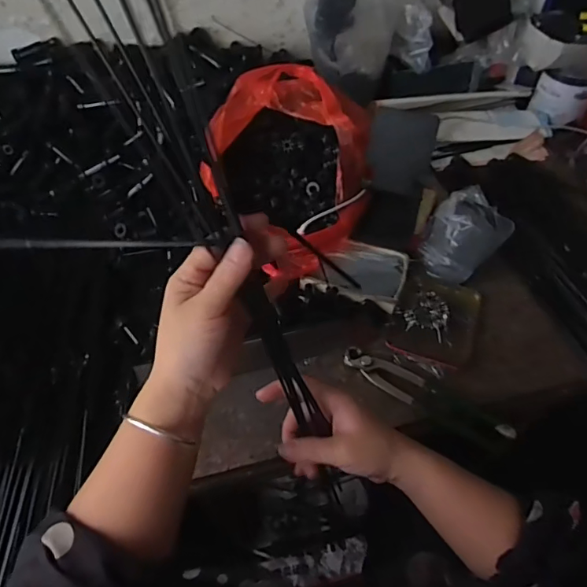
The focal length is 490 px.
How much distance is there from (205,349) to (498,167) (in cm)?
60.6

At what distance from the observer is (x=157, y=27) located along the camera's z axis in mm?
773

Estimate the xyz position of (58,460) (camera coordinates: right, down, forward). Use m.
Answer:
(-0.242, 0.172, 0.505)

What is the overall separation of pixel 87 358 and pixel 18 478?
0.137 metres

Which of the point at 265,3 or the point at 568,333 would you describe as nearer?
the point at 568,333

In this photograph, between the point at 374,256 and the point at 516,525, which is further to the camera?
the point at 374,256

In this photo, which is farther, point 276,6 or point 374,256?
point 276,6

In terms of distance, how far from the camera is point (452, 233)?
60.8cm

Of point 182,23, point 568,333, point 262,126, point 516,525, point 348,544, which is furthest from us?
point 348,544

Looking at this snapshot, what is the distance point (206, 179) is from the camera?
2.049ft

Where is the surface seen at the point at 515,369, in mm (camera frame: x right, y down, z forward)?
(260, 89, 576)

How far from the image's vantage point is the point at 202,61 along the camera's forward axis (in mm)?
774

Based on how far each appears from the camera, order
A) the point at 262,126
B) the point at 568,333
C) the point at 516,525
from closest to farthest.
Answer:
the point at 516,525 → the point at 568,333 → the point at 262,126

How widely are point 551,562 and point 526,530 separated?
0.024 m

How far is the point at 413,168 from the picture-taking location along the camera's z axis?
0.618m

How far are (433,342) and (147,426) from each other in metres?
0.384

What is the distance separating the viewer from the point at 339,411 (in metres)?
0.407

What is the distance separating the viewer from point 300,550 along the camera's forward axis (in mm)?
1126

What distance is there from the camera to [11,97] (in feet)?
2.419

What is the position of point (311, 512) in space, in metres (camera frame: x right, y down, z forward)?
(0.044, 0.525, 1.174)

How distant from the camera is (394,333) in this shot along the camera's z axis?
610mm

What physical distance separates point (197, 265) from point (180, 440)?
4.77 inches

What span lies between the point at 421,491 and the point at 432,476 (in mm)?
16
